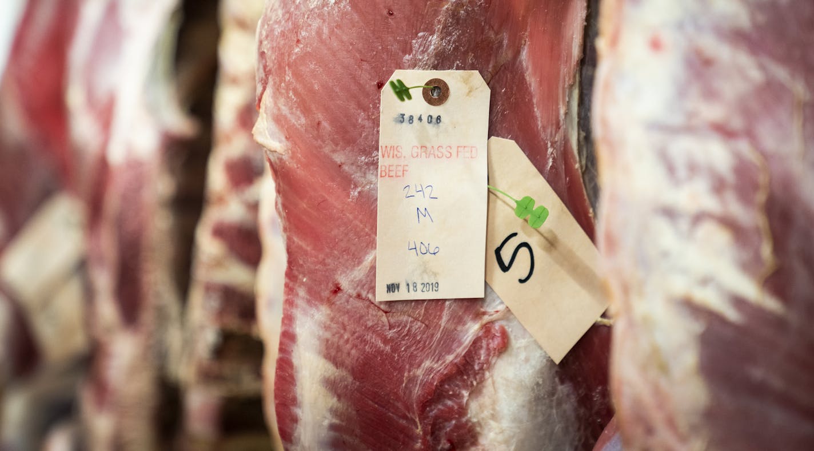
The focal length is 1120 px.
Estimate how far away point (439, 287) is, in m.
0.594
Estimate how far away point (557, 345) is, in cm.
60.4
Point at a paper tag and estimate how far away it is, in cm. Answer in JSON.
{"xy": [433, 188], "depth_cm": 58.7}
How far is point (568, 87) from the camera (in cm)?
61.0
